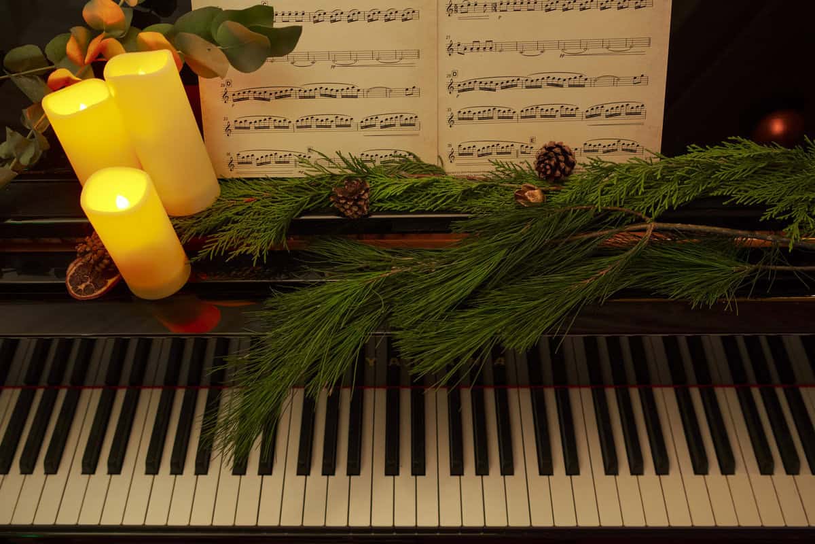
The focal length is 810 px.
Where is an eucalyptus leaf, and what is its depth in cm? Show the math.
Location: (243, 45)
Edges: (219, 27), (263, 62)
Apparent size = sqrt((263 - 219)**2 + (62 - 27)**2) = 56 px
Actual size ~ 5.7 cm
Distance from the camera = focal length * actual size / apparent size = 810 * 5.7 / 56 = 82.4 cm
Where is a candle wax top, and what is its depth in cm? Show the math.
Location: (77, 97)
Edges: (43, 106), (109, 88)
Apparent size = sqrt((109 - 43)**2 + (106 - 88)**2) = 68 px
Actual size ~ 6.8 cm
Distance from the camera = focal length * actual size / apparent size = 810 * 6.8 / 68 = 81.0 cm
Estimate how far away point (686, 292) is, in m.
0.794
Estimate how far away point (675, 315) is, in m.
0.831
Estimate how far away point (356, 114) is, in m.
0.900
